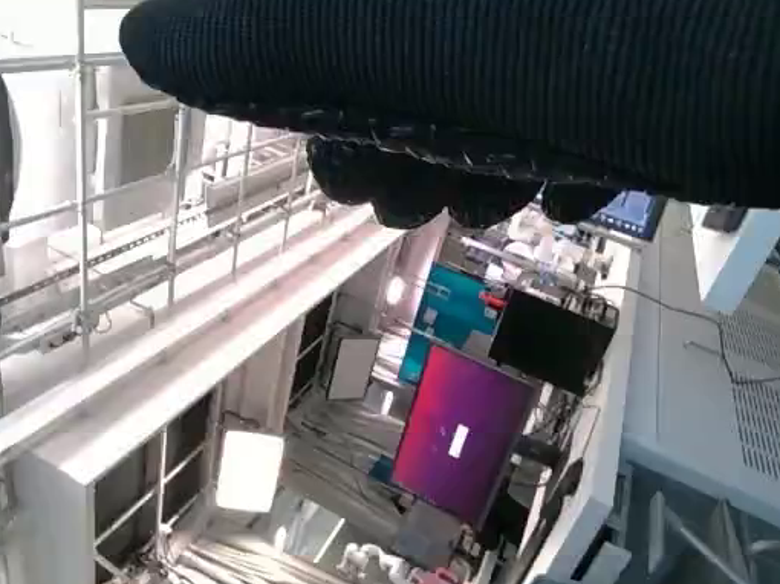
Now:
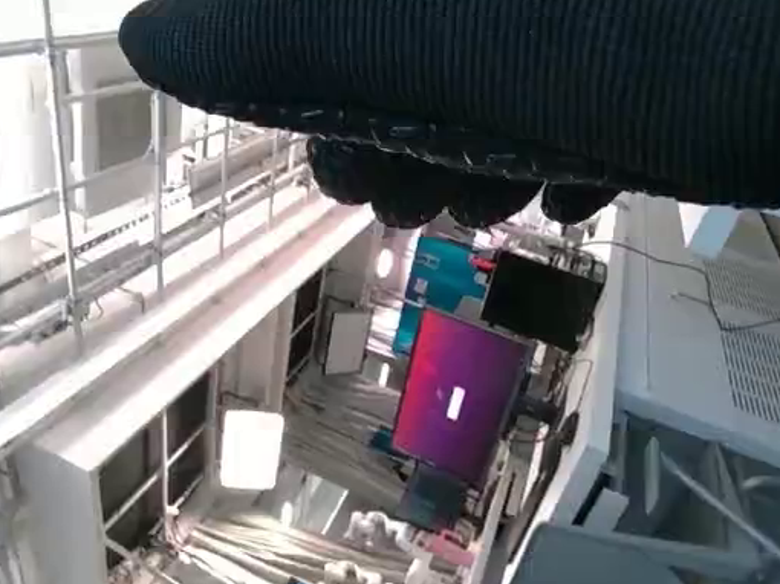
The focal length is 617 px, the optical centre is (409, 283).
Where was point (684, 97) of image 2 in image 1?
on the gripper
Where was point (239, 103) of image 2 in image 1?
on the gripper
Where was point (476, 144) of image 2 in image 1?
on the gripper
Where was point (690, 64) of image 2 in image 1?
on the gripper
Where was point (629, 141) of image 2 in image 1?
on the gripper
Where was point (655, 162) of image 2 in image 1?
on the gripper
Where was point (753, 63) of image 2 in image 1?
on the gripper
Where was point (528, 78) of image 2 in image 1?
on the gripper
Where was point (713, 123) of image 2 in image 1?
on the gripper
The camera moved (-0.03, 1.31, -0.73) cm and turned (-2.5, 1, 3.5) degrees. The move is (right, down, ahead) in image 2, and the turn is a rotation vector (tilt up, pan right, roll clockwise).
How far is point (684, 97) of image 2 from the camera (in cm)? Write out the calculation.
Same point in image 1: it moves with the camera, so can't triangulate
Depth ≈ 5.6 cm
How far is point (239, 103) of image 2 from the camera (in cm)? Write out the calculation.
Same point in image 1: it moves with the camera, so can't triangulate
Depth ≈ 7.7 cm
